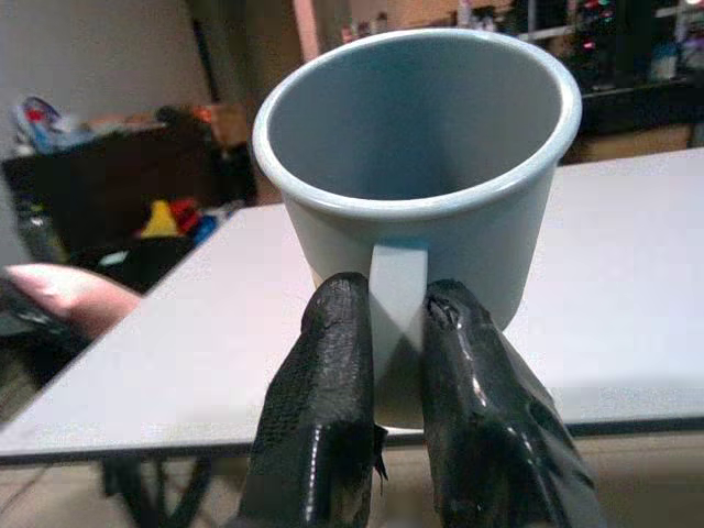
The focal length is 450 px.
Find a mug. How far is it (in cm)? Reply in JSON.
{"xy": [424, 155], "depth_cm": 15.6}
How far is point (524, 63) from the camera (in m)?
0.110
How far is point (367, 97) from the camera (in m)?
0.138
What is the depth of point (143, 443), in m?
0.367
